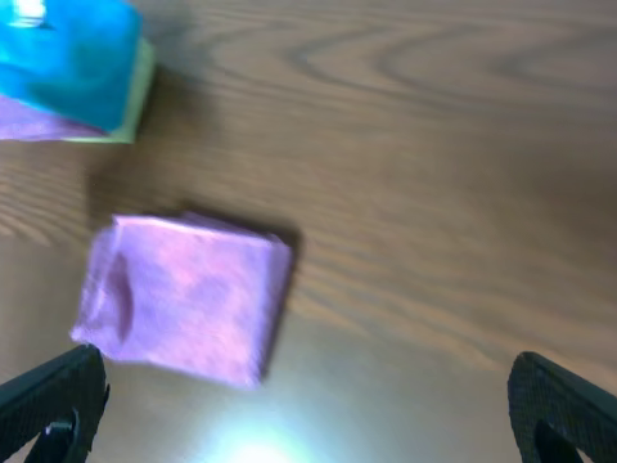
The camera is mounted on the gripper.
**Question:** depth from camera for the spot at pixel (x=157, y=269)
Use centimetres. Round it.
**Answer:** Roughly 34 cm.

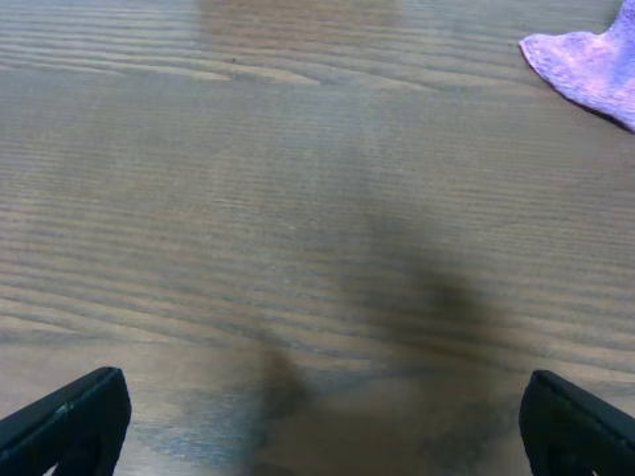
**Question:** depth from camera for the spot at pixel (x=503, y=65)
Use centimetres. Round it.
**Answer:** Roughly 29 cm.

